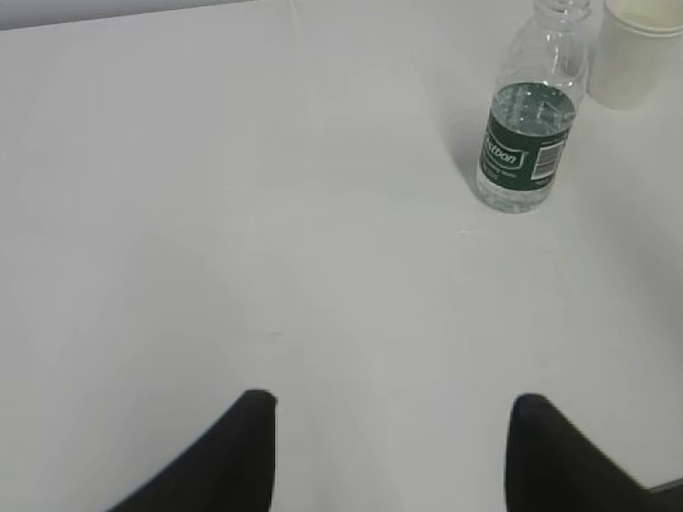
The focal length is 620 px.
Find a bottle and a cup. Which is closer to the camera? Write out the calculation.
Bottle: at (529, 112), depth ≈ 40.3 cm
Cup: at (639, 45), depth ≈ 50.3 cm
Depths: 40.3 < 50.3
Closer: bottle
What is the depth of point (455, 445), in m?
0.358
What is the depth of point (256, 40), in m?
0.615
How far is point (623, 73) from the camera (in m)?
0.530
